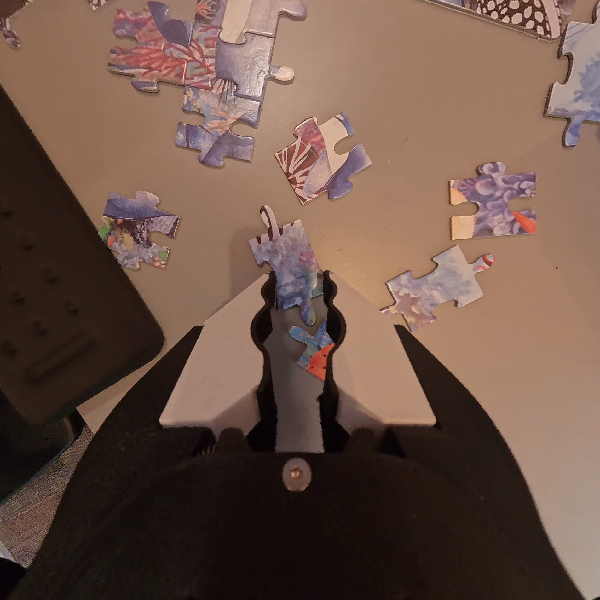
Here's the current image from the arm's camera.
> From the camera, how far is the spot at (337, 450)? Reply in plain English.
It's about 6.4 inches away.
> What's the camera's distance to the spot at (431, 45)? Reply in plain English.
The spot at (431, 45) sits about 5.6 inches away.
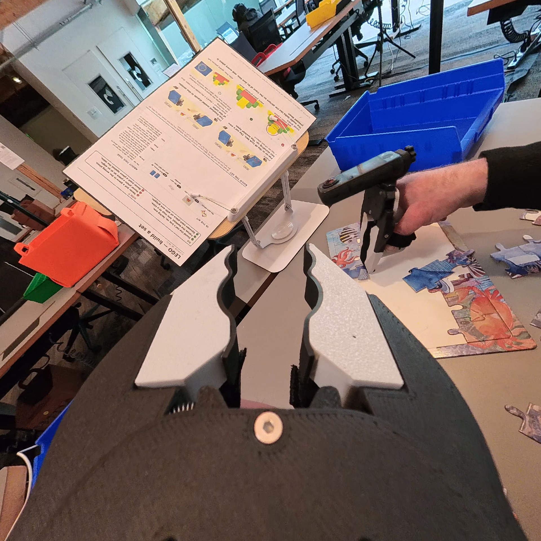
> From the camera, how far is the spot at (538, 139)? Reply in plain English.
It's about 16.5 inches away.
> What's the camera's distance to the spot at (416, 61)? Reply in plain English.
The spot at (416, 61) sits about 94.9 inches away.
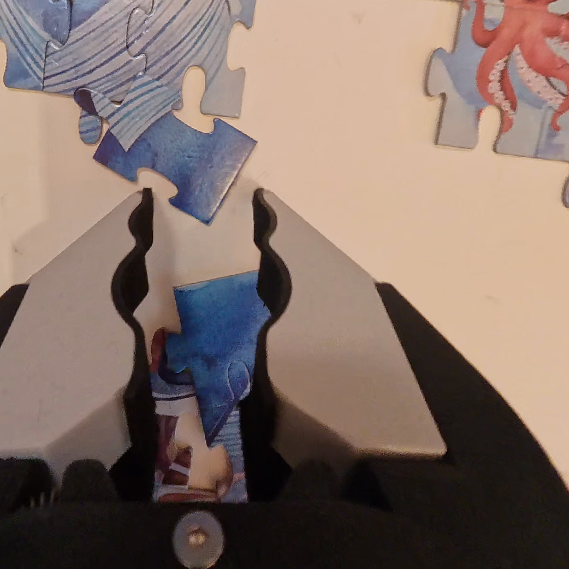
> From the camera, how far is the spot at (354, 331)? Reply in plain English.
It's about 3.4 inches away.
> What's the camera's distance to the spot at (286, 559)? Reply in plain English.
The spot at (286, 559) sits about 2.1 inches away.
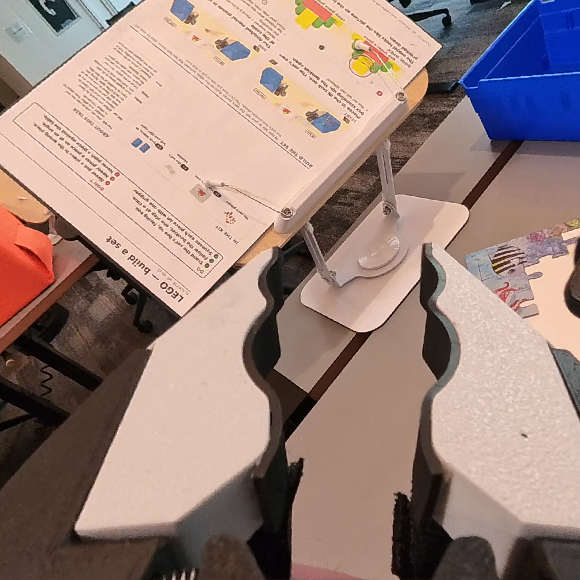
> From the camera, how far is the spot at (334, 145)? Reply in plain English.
It's about 20.1 inches away.
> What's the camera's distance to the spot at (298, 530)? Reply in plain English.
The spot at (298, 530) sits about 17.1 inches away.
